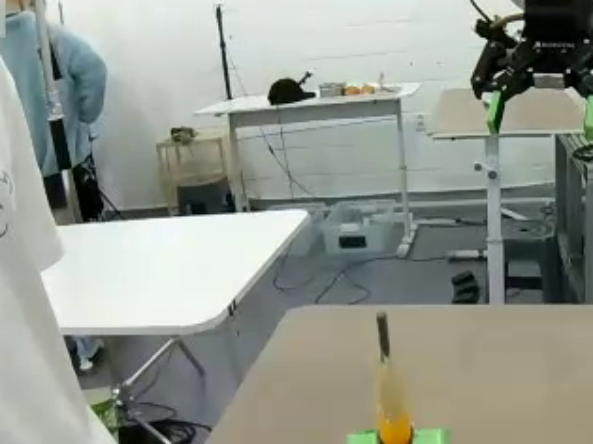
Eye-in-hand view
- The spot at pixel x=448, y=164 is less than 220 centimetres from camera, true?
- No.
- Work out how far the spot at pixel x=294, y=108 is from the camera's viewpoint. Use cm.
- Close to 345.2 centimetres.
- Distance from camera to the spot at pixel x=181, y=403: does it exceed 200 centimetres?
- Yes.
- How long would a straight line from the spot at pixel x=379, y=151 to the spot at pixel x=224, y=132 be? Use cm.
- ~103.5 centimetres
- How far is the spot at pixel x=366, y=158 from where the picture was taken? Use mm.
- About 4510 millimetres.
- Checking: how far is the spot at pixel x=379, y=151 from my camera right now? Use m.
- I'd estimate 4.471 metres.
